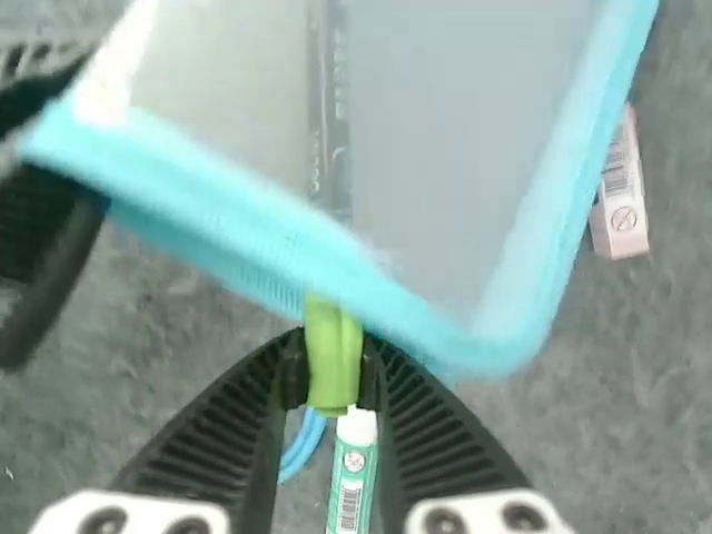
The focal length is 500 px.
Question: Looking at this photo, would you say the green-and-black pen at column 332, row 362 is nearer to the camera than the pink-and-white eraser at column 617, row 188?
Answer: yes

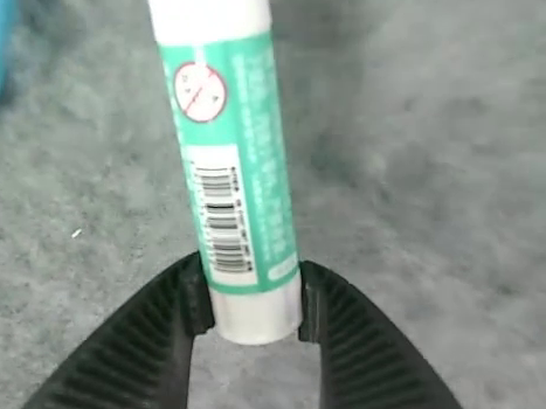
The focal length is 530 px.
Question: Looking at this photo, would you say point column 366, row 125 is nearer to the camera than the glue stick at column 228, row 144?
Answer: no

